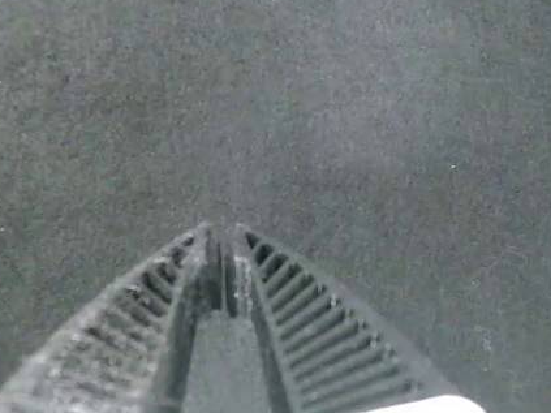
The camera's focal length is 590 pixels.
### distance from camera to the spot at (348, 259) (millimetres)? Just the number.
186

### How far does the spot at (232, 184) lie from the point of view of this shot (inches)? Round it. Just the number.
7

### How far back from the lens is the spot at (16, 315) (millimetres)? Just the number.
169

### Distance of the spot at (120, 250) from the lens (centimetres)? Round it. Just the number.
18

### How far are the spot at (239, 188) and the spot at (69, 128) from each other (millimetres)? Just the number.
54

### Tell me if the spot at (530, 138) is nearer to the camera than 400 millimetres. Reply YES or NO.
YES

